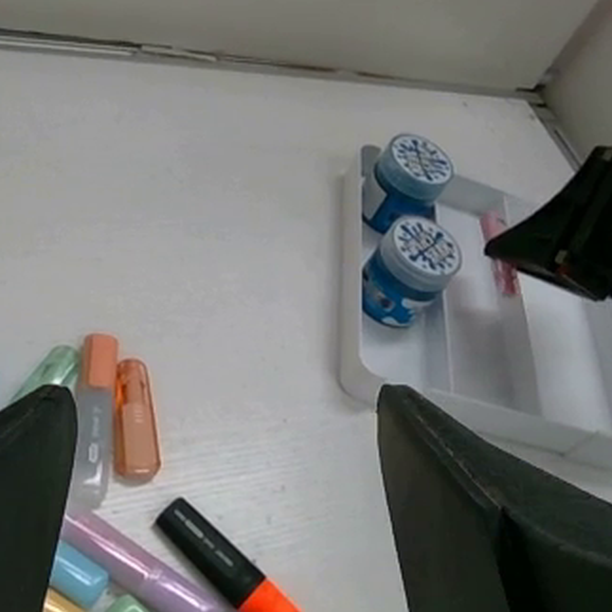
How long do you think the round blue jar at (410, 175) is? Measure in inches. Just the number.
3.6
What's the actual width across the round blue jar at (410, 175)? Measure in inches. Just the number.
2.5
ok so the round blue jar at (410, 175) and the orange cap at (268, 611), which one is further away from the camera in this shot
round blue jar
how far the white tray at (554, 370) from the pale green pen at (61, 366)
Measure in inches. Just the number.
16.7
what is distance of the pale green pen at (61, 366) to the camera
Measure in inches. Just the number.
19.0
